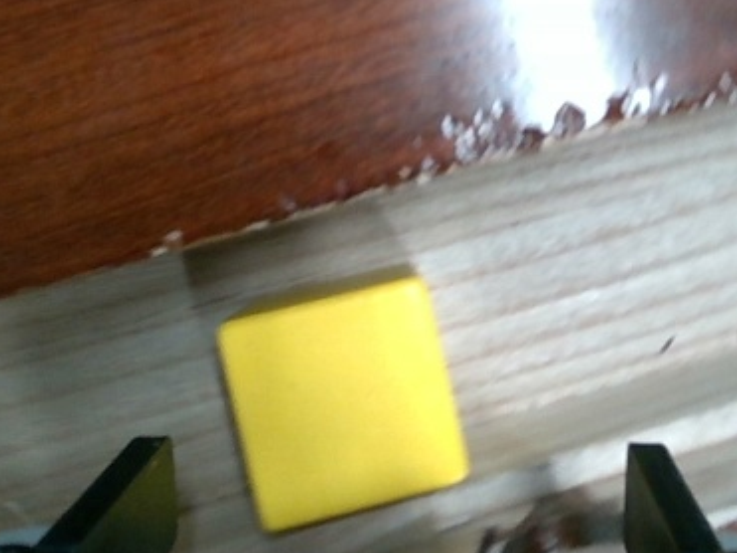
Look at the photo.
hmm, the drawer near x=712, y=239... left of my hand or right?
right
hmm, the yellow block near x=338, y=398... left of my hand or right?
left
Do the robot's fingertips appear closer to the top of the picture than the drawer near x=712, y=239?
no
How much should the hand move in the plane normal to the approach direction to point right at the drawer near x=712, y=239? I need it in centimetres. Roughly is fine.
9 cm right, then 3 cm up
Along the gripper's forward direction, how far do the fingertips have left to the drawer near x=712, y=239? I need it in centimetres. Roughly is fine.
approximately 8 cm
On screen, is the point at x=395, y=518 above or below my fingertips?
below
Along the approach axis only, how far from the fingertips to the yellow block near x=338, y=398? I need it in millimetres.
approximately 18 mm
